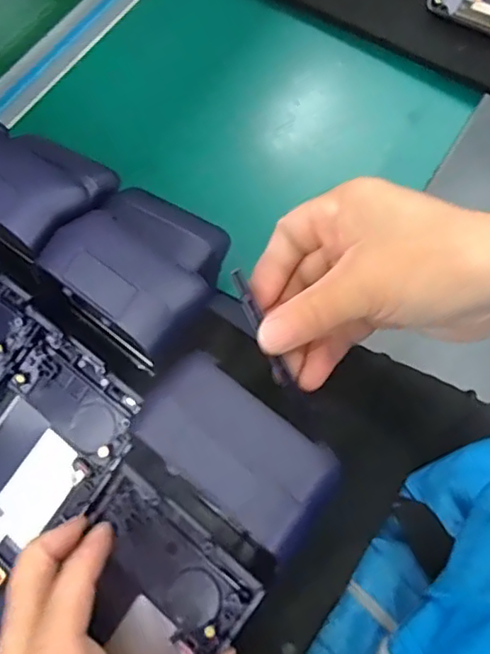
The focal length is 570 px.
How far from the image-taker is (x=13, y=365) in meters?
0.32

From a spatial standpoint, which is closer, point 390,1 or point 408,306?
point 408,306

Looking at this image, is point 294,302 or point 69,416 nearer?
point 294,302

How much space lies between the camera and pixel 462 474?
1.247 ft

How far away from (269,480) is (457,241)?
113 millimetres

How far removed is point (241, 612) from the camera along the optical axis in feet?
0.84

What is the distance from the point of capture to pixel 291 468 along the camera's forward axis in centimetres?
22.0

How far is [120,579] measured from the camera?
11.01 inches

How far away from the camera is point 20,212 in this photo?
0.28 m

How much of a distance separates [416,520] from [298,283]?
187 mm

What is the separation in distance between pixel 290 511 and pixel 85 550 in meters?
0.09

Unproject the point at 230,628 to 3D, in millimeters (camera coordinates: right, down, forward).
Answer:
(-4, 123, 259)

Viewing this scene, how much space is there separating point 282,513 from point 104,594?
111 millimetres

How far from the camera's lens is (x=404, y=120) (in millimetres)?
410

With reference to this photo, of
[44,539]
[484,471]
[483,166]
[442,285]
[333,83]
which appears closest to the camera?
[442,285]

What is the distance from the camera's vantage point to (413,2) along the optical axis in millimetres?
403

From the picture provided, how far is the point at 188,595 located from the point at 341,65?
1.215 feet

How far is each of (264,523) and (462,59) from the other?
0.36 metres

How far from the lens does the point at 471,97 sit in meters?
0.40

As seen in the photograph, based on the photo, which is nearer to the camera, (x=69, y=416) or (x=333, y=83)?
(x=69, y=416)

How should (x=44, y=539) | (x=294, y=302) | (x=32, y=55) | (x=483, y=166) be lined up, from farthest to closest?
(x=483, y=166) > (x=32, y=55) > (x=44, y=539) > (x=294, y=302)

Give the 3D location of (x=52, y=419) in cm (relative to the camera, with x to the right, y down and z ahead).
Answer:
(-9.5, 4.4, 30.8)

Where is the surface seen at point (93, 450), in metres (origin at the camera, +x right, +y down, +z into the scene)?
(-0.072, 0.058, 0.301)
